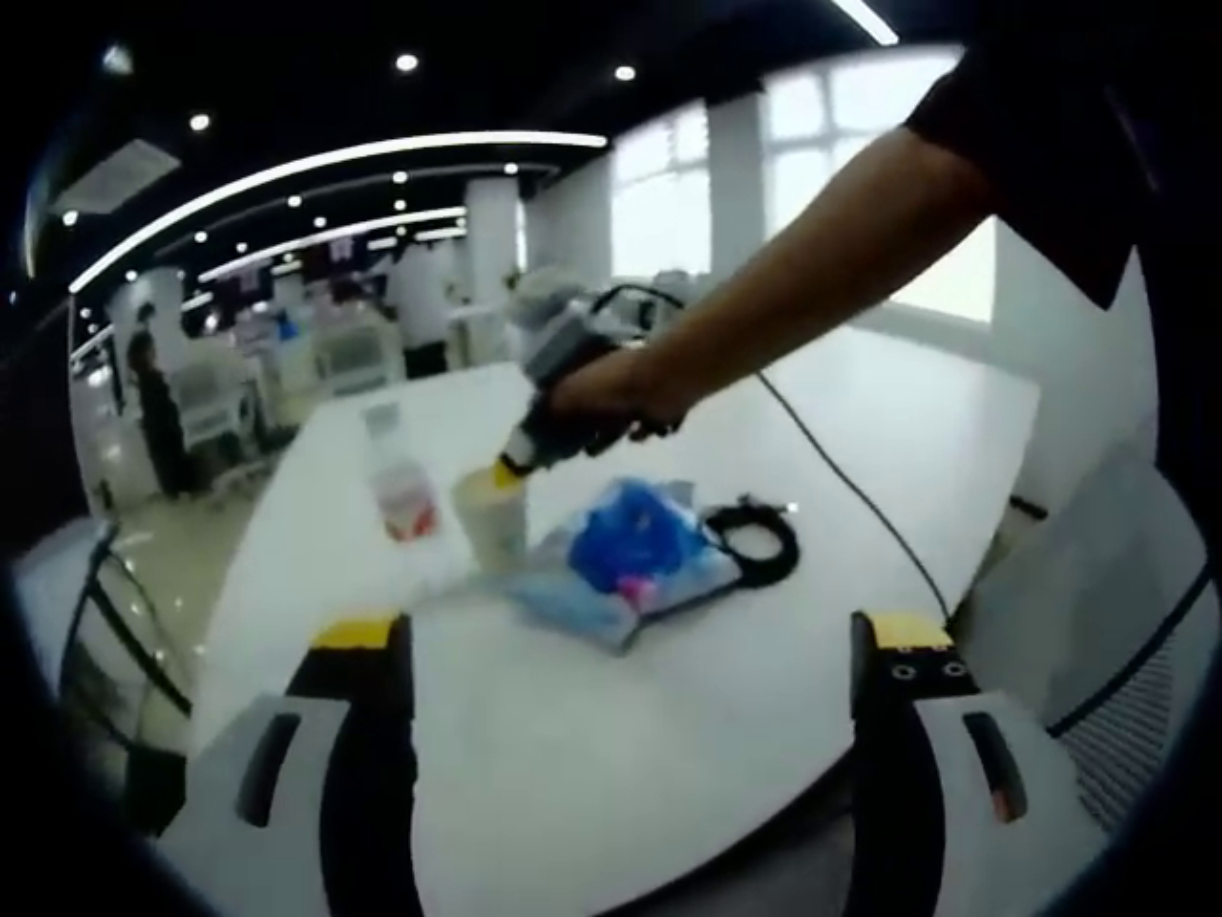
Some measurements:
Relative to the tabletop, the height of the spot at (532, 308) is 23cm.
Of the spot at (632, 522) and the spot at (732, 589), the spot at (732, 589) is lower.
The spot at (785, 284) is 25cm above the tabletop.
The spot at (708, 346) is 21cm above the tabletop.
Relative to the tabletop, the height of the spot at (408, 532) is 7cm.
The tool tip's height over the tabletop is 16cm.
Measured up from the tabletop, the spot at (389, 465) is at 13cm.
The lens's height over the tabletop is 25cm.
